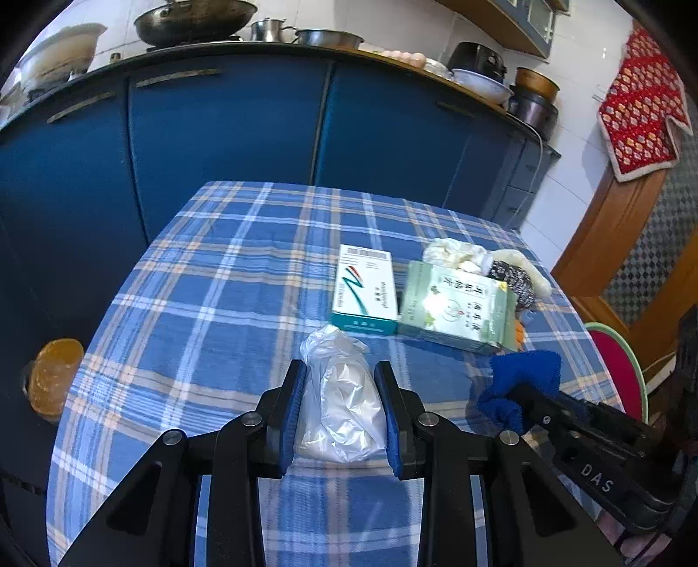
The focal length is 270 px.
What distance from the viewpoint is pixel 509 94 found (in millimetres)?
556

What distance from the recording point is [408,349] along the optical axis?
203 millimetres

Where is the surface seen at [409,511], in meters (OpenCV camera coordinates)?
(0.039, 0.123, 0.116)

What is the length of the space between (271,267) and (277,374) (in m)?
0.110

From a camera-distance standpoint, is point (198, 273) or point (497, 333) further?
point (198, 273)

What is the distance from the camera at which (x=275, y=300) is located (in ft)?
0.707

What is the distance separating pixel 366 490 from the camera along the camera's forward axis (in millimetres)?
124

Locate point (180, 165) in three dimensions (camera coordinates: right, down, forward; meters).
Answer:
(-0.302, -0.246, 0.390)

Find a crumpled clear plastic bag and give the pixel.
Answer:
(338, 392)

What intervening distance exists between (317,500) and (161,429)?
10.3 cm

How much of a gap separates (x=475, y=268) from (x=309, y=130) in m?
0.437

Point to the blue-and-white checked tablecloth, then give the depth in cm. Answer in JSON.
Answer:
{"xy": [209, 305], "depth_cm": 20.0}

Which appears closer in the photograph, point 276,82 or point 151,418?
point 151,418

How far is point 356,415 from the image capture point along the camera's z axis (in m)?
0.082

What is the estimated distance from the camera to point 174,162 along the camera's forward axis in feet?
1.243

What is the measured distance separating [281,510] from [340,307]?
0.143 metres

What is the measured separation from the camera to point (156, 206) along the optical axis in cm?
41.6

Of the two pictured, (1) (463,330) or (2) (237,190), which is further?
(2) (237,190)

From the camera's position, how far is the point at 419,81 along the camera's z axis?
456 millimetres
